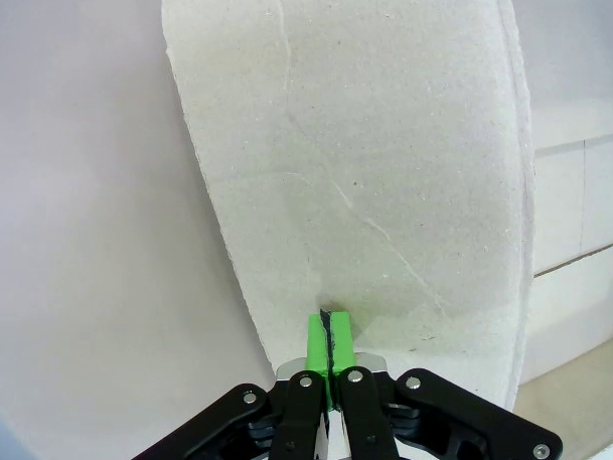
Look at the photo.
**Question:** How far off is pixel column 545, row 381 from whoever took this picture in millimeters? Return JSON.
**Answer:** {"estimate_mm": 273}

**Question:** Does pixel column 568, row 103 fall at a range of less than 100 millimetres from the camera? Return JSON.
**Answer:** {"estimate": false}

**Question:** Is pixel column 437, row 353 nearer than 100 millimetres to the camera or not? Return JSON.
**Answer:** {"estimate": false}

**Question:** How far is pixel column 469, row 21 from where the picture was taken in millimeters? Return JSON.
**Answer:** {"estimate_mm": 103}

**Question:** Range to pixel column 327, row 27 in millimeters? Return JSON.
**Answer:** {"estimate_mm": 111}

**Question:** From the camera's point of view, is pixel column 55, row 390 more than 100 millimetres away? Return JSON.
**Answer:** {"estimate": true}

